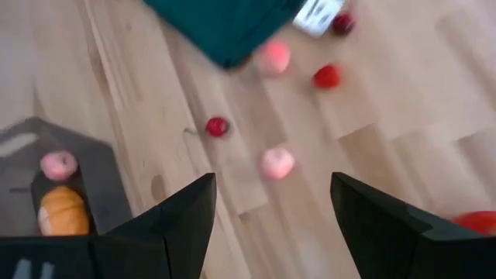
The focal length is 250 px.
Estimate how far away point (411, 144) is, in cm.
23.5
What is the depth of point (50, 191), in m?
0.28
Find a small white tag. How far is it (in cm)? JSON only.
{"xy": [319, 11], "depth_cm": 26.7}
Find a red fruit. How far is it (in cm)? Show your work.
Pixel: (218, 124)
Edges: (210, 134), (224, 119)
Apparent size = √((224 - 210)² + (134 - 119)²) = 21 px
Real size ≈ 2.1 cm
Distance = focal length · real size / apparent size = 250 · 2.1 / 21 = 25.0 cm
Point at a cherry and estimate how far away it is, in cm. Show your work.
Pixel: (343, 22)
Edges: (336, 17), (350, 32)
Apparent size = √((350 - 336)² + (32 - 17)²) = 21 px
Real size ≈ 2.1 cm
Distance = focal length · real size / apparent size = 250 · 2.1 / 21 = 25.0 cm
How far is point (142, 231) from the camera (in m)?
0.06
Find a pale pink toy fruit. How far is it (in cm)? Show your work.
Pixel: (59, 163)
Edges: (58, 151), (58, 180)
Apparent size = 180 - 151 = 29 px
Real size ≈ 3.3 cm
Distance = focal length · real size / apparent size = 250 · 3.3 / 29 = 28.4 cm
